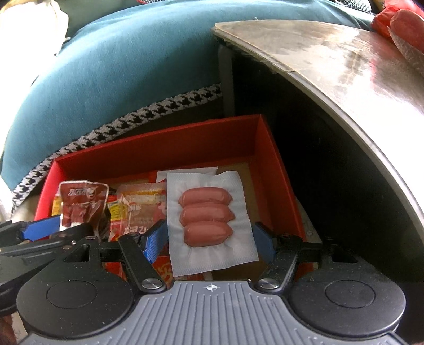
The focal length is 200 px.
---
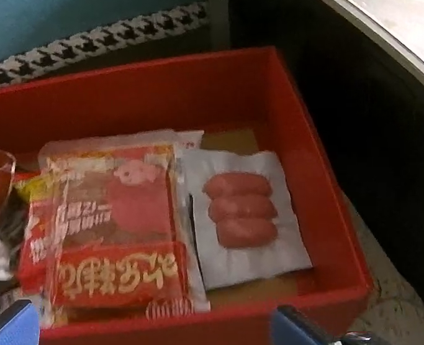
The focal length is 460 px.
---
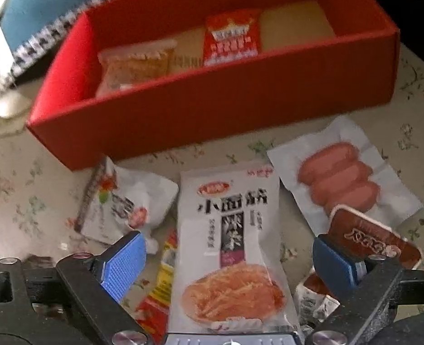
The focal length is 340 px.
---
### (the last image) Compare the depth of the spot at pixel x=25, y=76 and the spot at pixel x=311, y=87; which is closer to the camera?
The spot at pixel x=311, y=87

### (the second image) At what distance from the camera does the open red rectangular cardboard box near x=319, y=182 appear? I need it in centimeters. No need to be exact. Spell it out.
Twenty-six centimetres

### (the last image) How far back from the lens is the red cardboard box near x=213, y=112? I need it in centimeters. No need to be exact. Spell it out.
Twenty-four centimetres

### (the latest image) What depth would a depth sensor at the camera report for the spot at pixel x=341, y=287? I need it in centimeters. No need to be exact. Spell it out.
Nine centimetres

